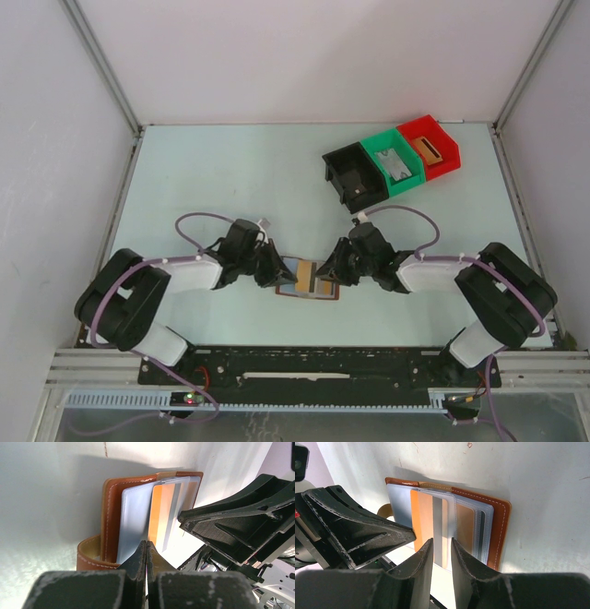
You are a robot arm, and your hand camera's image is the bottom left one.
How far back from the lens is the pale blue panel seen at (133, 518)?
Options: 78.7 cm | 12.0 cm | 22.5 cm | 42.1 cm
12.0 cm
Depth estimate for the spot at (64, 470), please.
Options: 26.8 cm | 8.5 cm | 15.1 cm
8.5 cm
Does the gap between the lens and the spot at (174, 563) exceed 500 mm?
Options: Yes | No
No
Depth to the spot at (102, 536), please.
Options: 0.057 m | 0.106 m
0.106 m
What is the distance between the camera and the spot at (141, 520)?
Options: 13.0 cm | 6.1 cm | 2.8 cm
13.0 cm
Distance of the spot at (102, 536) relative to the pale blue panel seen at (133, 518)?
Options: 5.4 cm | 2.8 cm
2.8 cm
